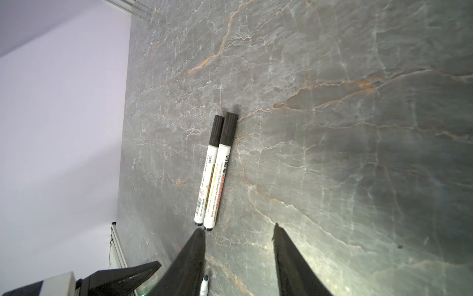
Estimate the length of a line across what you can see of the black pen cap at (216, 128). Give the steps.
Actual size ≈ 3.4 cm
Opposite edges: (213, 145), (220, 116)
Size in pixels = √((220 - 213)² + (145 - 116)²) = 30 px
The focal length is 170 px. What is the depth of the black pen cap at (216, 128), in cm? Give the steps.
Depth = focal length × actual size / size in pixels = 170 × 3.4 / 30 = 19.3 cm
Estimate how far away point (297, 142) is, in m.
0.14
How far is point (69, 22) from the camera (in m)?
0.45
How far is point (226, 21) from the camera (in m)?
0.20
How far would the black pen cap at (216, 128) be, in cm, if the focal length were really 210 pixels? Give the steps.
Depth = focal length × actual size / size in pixels = 210 × 3.4 / 30 = 23.8 cm
